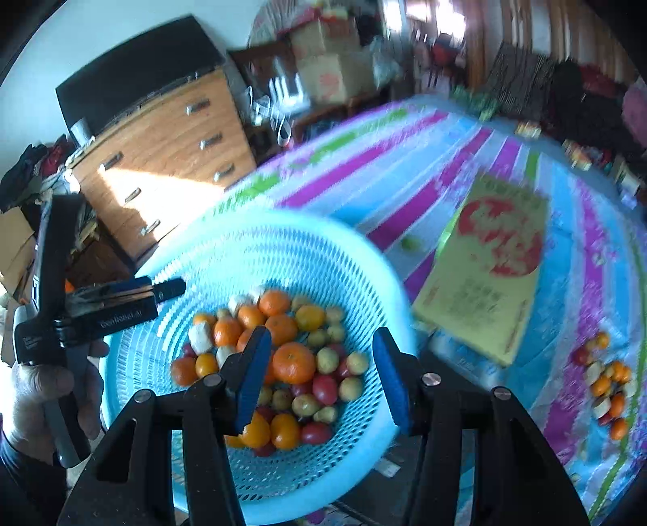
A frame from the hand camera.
> Please compare the spot at (x=424, y=301) and the spot at (x=179, y=389) and say which is nearer to the camera.
the spot at (x=424, y=301)
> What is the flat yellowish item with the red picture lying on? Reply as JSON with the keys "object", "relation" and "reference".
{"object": "flat yellowish item with a red picture", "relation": "on", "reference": "striped bed cover"}
> What's the extra depth of the spot at (x=423, y=89) beyond the spot at (x=324, y=306)?
241.4 centimetres
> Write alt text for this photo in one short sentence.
A gripper reaches over a light blue basket of small colourful fruits beside a bed with a striped cover in a cluttered room.
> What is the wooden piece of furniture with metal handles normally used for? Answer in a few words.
Storing clothes and other belongings
> quick q: the spot at (x=343, y=291) farther from cam than the flat yellow box at (x=485, y=279)? Reply YES or NO.
YES
> Camera distance of the spot at (x=318, y=228)?
28.3 centimetres
